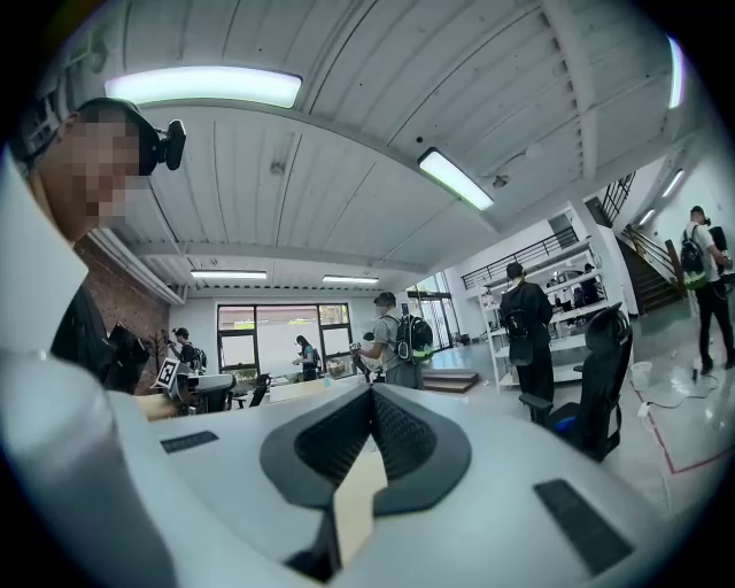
- How far into the scene is pixel [310, 258], counting from the camera? Tell me briefly.
- Roughly 2.70 m from the viewpoint.
- i need the depth for pixel [518, 190]
Answer in a sentence.
- That's 1.81 m.
- Judge whether pixel [316, 284] lies more than 2 m away from the camera. Write 1 for yes and 0 for no.
- 1
